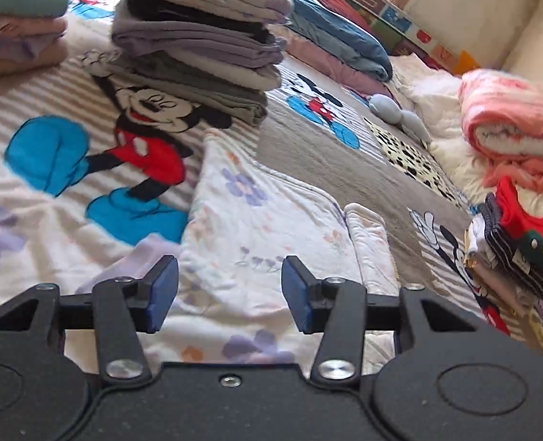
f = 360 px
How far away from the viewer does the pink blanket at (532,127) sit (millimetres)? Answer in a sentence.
Looking through the camera, the pink blanket at (532,127) is about 821 millimetres away.

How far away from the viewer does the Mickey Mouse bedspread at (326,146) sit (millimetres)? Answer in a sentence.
Looking through the camera, the Mickey Mouse bedspread at (326,146) is about 616 millimetres away.

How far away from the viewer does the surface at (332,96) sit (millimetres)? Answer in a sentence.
Looking through the camera, the surface at (332,96) is about 978 millimetres away.

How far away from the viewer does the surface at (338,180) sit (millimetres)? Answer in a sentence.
Looking through the camera, the surface at (338,180) is about 540 millimetres away.

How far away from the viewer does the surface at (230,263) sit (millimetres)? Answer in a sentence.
Looking through the camera, the surface at (230,263) is about 283 millimetres away.

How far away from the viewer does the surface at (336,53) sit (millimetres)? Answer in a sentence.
Looking through the camera, the surface at (336,53) is about 1207 millimetres away.

